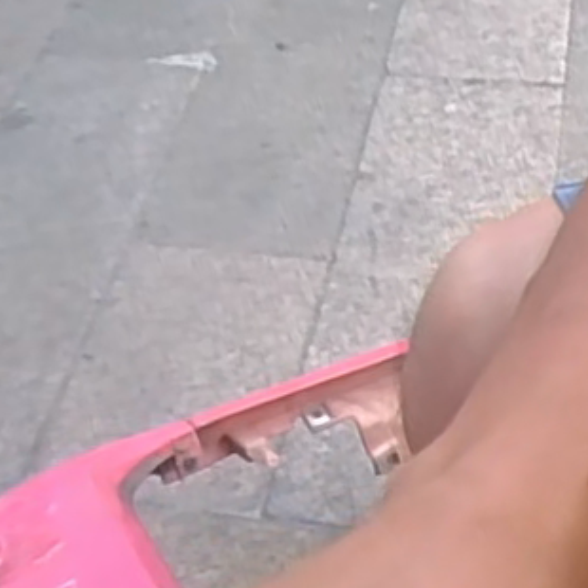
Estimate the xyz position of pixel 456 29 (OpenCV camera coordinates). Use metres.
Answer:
(0.177, -0.286, 1.232)

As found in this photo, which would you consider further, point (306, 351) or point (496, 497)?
point (306, 351)

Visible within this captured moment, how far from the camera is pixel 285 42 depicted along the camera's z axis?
1.23m

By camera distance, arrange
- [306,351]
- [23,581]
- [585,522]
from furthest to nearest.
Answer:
[306,351] → [23,581] → [585,522]

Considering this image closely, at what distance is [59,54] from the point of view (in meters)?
1.25

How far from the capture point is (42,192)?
1091mm

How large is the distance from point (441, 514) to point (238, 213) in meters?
0.84

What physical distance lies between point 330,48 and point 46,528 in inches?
34.25

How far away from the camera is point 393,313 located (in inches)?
37.61

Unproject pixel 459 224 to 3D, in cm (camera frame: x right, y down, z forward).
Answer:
(15.4, -6.4, 103.0)

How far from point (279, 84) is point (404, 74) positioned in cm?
13.1

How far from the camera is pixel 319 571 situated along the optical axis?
0.21 meters

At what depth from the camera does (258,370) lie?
0.92m

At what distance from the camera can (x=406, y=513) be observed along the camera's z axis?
217 millimetres

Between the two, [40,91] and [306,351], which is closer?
[306,351]

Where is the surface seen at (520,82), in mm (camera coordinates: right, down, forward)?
(235, -217, 1163)

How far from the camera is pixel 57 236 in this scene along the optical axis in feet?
3.42

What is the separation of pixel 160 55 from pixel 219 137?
15.5 centimetres

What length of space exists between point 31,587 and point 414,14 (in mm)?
995

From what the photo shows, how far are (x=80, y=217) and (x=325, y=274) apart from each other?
0.807 ft

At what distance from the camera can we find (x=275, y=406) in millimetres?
588

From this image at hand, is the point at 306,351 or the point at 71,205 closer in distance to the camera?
the point at 306,351

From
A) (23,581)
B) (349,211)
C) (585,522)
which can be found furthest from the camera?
(349,211)
